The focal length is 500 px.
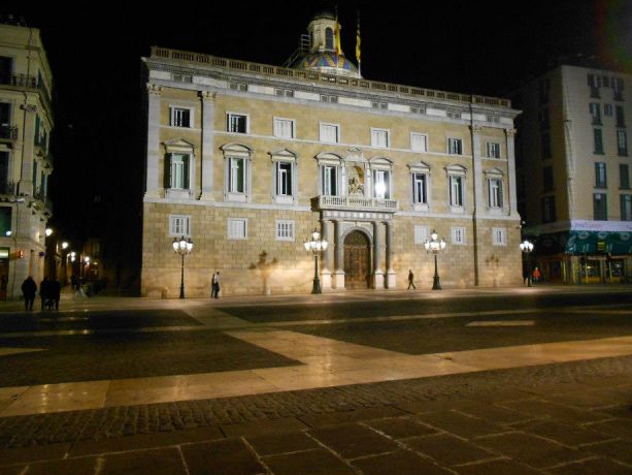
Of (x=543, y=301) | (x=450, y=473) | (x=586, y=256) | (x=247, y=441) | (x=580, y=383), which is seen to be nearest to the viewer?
(x=450, y=473)

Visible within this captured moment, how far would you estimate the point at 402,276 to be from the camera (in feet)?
137

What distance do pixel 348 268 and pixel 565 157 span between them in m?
28.2

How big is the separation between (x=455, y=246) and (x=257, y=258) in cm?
1798

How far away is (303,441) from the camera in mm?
4505

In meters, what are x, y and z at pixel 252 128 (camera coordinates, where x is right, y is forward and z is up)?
(-4.86, 38.18, 8.29)

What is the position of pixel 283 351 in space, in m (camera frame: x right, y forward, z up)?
(-0.67, 10.19, -2.31)

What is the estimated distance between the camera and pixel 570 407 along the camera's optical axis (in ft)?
17.8

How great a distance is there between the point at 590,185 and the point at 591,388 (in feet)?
175

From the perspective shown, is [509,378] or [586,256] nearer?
[509,378]

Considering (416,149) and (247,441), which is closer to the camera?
(247,441)

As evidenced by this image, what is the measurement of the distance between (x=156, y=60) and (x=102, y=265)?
31731 millimetres

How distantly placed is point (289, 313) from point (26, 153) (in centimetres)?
2357

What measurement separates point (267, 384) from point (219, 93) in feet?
110

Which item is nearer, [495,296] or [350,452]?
[350,452]

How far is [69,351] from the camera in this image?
1062 centimetres

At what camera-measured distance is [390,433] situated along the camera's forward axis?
467 cm

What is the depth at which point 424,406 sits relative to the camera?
570cm

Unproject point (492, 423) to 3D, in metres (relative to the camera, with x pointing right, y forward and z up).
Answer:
(1.72, 4.89, -1.82)

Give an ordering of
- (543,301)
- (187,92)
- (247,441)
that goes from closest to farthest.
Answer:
(247,441) → (543,301) → (187,92)

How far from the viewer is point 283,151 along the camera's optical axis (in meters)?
38.7

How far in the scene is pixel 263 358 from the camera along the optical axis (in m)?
9.40

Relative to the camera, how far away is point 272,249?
38.0 meters
